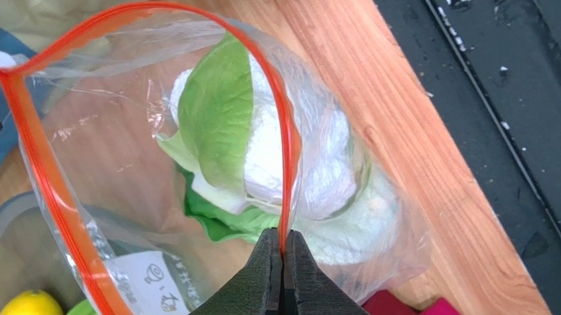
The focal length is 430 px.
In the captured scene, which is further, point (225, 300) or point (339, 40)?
point (339, 40)

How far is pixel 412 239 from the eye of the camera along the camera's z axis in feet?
1.220

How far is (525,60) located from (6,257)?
0.552 meters

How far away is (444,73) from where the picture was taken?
1.191 feet

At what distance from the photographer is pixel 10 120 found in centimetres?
40.0

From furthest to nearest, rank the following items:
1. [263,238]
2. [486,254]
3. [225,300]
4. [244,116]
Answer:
[486,254] → [244,116] → [263,238] → [225,300]

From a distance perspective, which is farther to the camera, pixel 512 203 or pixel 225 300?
pixel 512 203

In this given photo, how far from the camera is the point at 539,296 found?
1.176 ft

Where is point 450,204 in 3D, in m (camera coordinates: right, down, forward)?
(0.147, 0.040, 0.368)

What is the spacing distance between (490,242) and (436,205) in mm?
56

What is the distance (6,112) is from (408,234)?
0.372m

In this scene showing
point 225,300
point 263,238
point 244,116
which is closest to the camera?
point 225,300

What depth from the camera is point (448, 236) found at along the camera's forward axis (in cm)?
37.1

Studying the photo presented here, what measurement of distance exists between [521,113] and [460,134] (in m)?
0.048

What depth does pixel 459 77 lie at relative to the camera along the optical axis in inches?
14.18

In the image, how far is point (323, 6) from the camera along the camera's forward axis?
377mm

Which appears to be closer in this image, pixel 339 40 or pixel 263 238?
pixel 263 238

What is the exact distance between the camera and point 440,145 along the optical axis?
1.200 feet

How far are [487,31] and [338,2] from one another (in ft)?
0.401

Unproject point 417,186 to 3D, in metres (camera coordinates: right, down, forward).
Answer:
(0.119, 0.025, 0.372)

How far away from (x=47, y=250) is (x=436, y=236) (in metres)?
0.402

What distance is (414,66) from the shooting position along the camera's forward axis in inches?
14.52

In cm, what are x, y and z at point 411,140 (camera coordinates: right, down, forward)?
(11.2, -1.4, 37.0)
